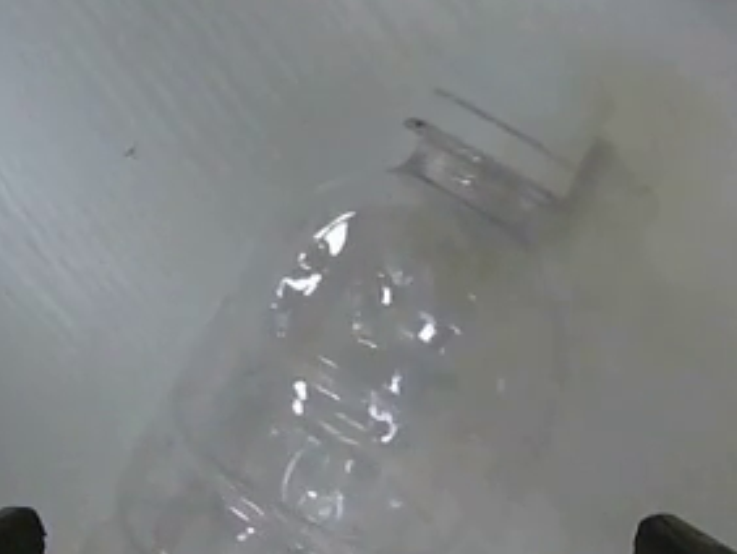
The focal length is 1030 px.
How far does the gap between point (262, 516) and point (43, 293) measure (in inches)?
2.80

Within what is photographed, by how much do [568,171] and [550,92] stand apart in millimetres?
16

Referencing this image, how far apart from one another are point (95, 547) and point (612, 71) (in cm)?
15.9

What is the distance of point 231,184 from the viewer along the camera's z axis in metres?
0.23

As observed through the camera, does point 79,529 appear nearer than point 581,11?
No

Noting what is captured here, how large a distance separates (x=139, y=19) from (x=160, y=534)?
115mm

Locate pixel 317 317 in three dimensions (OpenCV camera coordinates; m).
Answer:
(-0.011, 0.009, 0.228)

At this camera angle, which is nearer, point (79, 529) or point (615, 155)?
point (615, 155)

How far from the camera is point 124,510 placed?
0.24 meters

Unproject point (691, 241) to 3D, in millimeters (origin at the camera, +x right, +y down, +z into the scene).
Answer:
(68, -7, 218)

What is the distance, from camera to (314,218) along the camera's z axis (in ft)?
0.74

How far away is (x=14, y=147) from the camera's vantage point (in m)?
0.23

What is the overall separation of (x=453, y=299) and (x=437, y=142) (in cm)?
3.3

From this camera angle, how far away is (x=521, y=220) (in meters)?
0.22

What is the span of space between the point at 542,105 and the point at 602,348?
0.05 metres

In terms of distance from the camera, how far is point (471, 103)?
219mm

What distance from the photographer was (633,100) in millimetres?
216

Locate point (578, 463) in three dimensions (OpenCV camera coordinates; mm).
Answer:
(47, 42, 226)

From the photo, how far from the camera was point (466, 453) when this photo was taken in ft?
0.75

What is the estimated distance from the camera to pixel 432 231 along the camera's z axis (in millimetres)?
223
